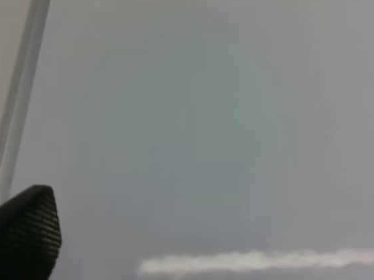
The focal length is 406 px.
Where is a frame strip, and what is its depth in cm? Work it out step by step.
Position in the image: (24, 78)
Opposite edges: (10, 85), (31, 90)
Size in the image = √((31 − 10)² + (90 − 85)²) = 22 px
Real size ≈ 2.3 cm
Distance = focal length × real size / size in the image = 406 × 2.3 / 22 = 42.4 cm
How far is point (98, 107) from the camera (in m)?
0.415
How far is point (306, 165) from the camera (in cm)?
38.6
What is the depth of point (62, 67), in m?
0.435
